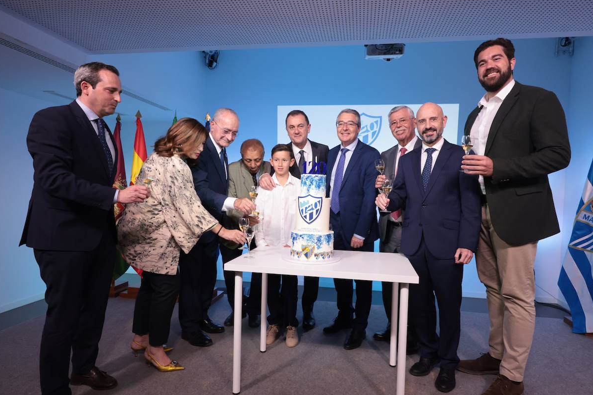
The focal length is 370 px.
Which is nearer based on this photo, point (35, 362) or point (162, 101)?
point (35, 362)

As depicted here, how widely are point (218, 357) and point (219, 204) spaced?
1.15 meters

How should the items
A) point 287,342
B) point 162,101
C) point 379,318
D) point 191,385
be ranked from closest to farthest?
point 191,385, point 287,342, point 379,318, point 162,101

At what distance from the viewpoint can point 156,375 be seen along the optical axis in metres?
2.54

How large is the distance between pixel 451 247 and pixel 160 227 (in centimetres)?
187

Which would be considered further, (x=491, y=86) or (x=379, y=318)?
(x=379, y=318)

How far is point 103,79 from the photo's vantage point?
211cm

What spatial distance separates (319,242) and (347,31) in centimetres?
193

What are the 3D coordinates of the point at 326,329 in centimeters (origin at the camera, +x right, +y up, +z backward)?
(28, -119, -330)

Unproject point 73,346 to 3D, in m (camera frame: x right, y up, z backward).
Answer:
(-1.37, -0.92, -2.33)

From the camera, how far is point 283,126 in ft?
17.5

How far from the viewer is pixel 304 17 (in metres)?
2.88

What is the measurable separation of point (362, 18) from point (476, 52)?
0.95m

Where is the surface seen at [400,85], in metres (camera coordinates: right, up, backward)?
(1.44, 1.55, -5.09)

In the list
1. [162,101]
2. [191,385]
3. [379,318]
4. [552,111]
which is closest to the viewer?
[552,111]

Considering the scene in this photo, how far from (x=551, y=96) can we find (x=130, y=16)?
298 centimetres

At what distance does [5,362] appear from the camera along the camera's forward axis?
272 cm

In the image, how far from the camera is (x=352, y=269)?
6.62 feet

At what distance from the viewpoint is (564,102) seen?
4.61m

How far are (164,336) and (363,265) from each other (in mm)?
1490

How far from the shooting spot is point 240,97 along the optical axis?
5.64 metres

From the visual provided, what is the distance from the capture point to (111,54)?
154 inches

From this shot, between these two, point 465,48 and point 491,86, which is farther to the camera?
point 465,48
